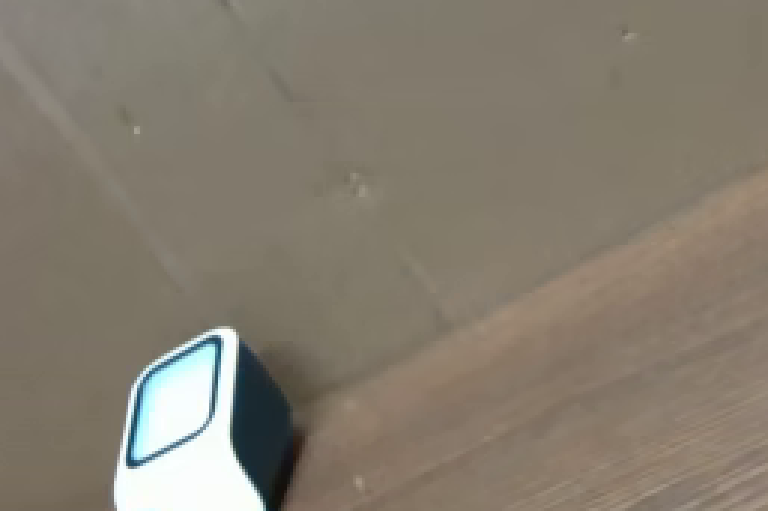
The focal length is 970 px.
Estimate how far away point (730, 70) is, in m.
0.57
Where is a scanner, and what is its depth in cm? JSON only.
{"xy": [201, 452], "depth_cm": 55.9}
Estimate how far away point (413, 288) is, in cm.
65.8
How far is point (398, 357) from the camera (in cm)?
67.8
